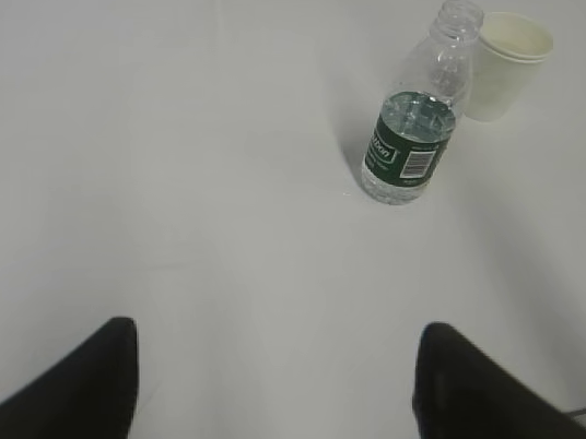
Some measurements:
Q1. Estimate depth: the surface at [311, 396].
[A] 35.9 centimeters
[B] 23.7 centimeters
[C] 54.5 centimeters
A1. A

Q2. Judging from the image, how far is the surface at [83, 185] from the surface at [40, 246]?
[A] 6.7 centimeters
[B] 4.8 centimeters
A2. A

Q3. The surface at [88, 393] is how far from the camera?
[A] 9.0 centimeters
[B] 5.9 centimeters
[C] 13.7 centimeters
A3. A

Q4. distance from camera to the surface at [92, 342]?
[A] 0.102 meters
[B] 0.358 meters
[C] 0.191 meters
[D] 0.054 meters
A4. A

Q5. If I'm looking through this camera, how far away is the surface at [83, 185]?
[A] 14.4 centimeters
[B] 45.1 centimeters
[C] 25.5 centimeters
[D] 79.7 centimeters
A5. B

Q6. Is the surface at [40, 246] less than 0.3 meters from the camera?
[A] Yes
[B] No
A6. B

